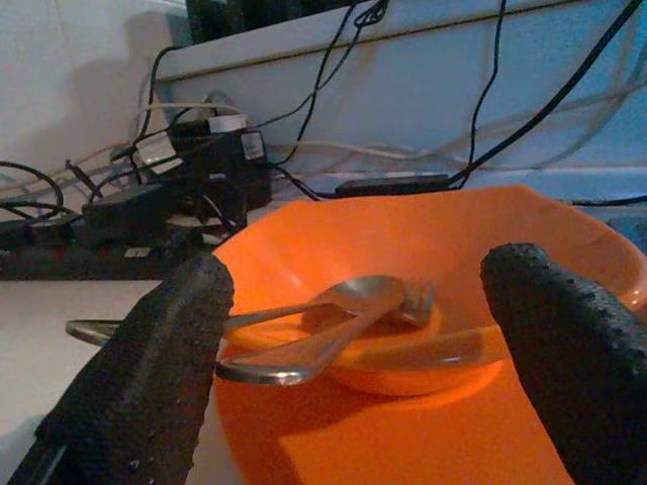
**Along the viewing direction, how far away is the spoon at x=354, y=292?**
23.5 centimeters.

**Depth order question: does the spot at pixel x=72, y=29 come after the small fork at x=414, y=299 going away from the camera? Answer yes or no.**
Yes.

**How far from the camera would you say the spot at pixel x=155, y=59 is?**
68.0 centimeters.

